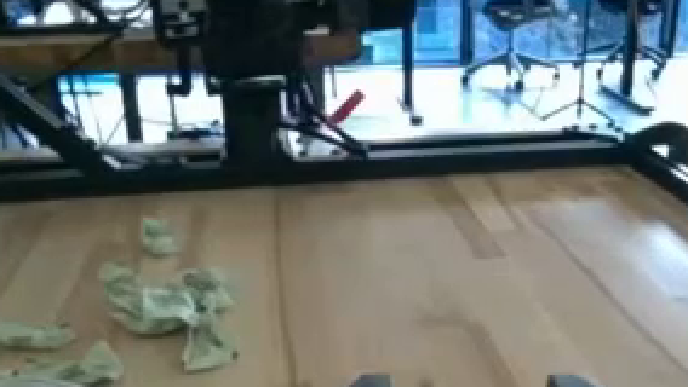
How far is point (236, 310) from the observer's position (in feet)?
1.632

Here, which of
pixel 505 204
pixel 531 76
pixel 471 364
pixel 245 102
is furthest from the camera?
pixel 531 76

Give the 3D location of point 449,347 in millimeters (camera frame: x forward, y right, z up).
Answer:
(444, 61, -88)

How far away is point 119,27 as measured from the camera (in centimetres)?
167.9

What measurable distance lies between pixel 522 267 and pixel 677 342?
5.26 inches

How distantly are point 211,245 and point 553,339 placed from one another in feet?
0.909

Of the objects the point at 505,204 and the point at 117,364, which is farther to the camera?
the point at 505,204

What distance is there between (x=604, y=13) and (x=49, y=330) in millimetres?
4160

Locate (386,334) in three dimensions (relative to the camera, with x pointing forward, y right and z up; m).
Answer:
(0.460, 0.026, -0.084)

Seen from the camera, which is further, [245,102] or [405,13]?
[245,102]

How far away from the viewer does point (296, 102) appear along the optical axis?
746 mm

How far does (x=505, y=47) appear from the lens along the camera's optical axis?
13.832 feet

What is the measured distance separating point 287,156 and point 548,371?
384 mm

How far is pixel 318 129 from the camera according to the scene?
0.757 metres

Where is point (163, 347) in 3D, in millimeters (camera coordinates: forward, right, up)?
(458, -103, -89)

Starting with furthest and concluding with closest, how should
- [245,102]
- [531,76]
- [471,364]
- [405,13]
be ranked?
[531,76] → [245,102] → [405,13] → [471,364]

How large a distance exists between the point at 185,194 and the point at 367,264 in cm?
23.5

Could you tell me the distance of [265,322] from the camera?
1.578 ft

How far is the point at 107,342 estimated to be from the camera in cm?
46.7

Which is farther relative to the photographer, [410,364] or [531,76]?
[531,76]

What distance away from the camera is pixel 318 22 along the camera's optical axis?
578mm

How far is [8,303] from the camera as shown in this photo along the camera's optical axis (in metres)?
0.523

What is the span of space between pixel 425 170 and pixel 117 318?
1.141ft
